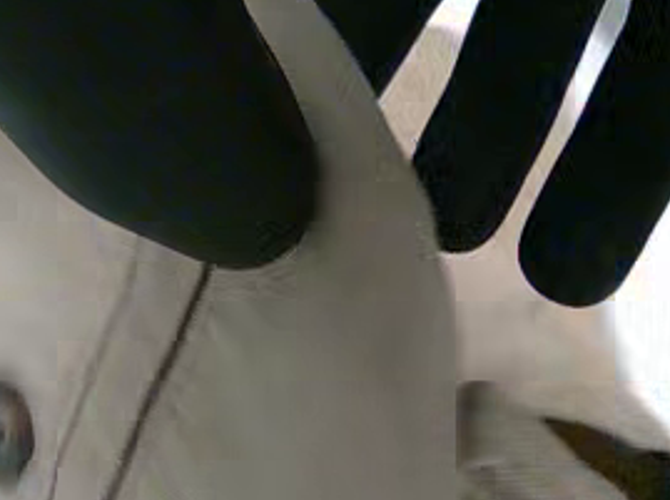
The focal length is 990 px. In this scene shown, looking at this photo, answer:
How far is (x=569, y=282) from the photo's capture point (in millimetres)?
136

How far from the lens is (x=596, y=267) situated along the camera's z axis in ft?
0.445

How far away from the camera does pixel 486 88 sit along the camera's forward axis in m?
0.139

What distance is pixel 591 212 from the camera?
135 millimetres

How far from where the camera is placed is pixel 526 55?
0.138 metres
